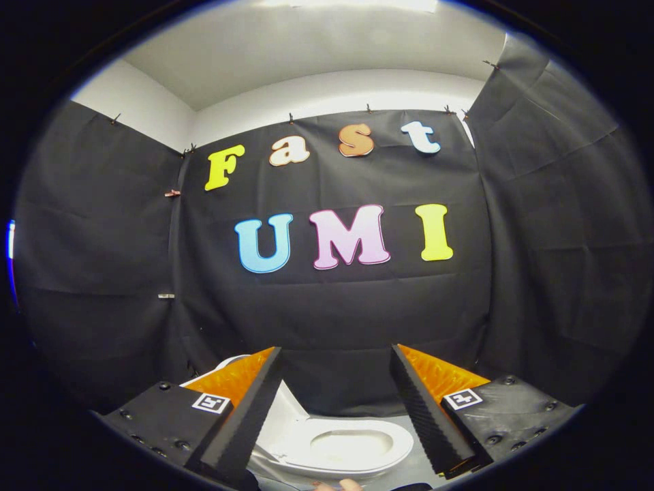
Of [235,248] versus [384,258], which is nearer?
[384,258]

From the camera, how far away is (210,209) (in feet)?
4.069

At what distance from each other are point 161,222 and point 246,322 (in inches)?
37.09

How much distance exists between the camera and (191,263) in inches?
46.11

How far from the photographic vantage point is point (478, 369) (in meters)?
0.776

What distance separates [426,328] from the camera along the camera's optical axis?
2.818 feet

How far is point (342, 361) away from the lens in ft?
2.962

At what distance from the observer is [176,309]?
1090 mm

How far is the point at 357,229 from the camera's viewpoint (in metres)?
1.027

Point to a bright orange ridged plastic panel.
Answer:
(441, 375)

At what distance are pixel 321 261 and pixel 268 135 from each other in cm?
109.2

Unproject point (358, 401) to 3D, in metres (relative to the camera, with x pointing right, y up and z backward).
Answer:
(0.149, -0.903, -0.859)

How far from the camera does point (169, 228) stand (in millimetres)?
1231

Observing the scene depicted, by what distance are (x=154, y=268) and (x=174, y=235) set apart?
0.292 meters

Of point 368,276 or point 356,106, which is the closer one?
point 368,276

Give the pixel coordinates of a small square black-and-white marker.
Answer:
(463, 399)

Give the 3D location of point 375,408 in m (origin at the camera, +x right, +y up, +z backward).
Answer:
(0.236, -0.967, -0.836)

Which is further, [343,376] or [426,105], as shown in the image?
[426,105]

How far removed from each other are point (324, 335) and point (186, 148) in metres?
2.147
